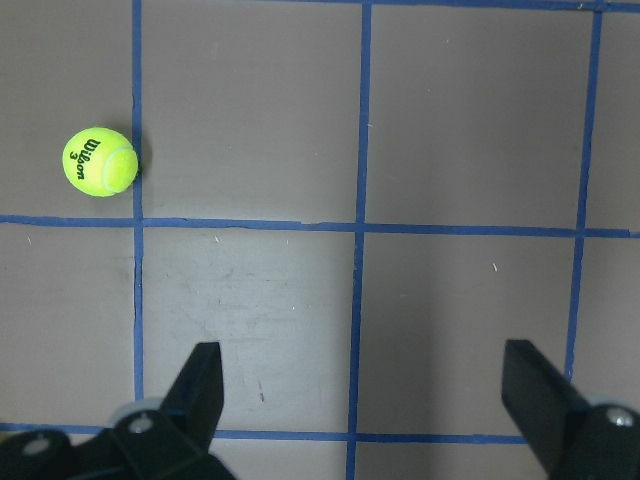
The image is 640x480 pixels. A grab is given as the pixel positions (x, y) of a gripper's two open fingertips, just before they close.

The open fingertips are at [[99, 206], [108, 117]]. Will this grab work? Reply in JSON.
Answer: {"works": true}

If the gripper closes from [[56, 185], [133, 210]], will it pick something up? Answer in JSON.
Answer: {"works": false, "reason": "slips"}

